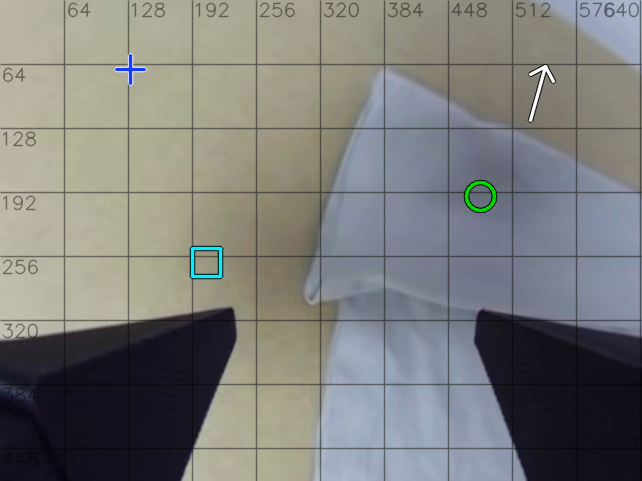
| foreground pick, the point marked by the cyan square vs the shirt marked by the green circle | the point marked by the cyan square |
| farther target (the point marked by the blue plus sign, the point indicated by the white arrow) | the point indicated by the white arrow |
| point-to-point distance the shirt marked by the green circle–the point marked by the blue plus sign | 195 millimeters |
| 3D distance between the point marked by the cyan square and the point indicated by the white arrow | 273 millimeters |
